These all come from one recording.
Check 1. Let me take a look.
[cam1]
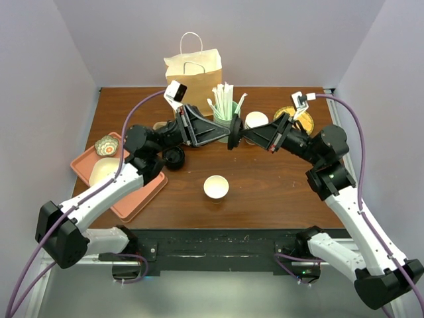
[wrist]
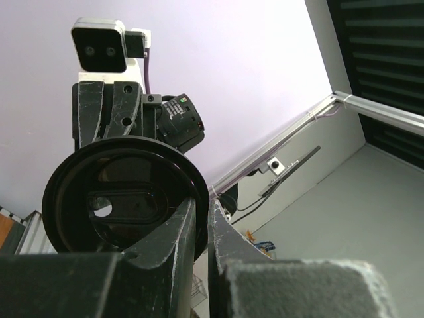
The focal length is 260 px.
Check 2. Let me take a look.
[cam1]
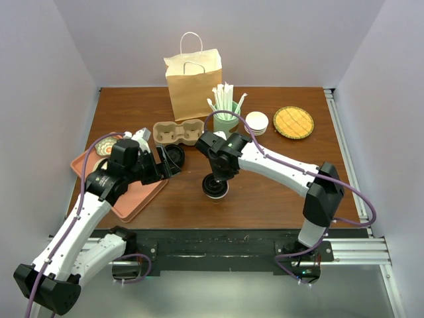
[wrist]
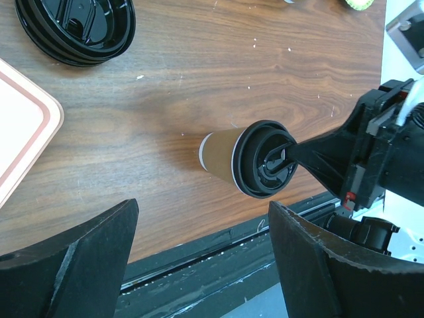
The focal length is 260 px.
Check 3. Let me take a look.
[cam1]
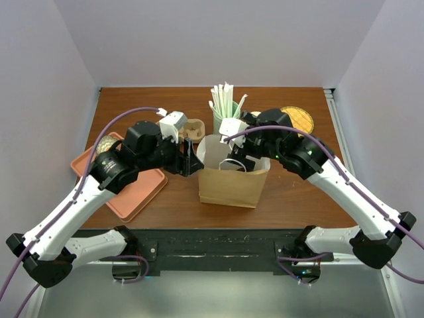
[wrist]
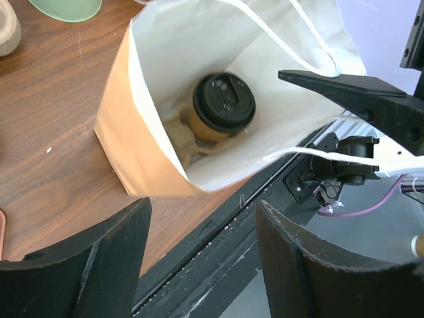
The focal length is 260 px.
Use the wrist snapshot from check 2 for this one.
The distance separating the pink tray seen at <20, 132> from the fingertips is 193 millimeters.
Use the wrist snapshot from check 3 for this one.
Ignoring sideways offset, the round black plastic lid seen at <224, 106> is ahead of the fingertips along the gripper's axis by 196 millimeters.
